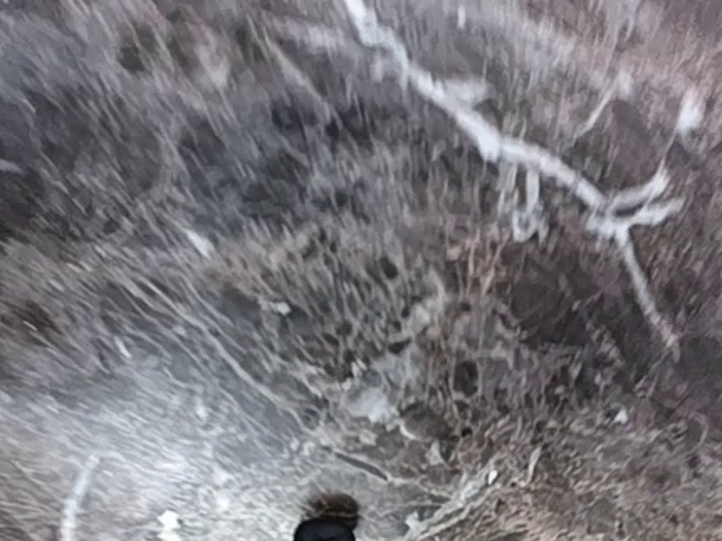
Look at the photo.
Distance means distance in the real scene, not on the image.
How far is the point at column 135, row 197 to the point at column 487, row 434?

Just about 128 mm.

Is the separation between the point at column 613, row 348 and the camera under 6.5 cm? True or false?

False

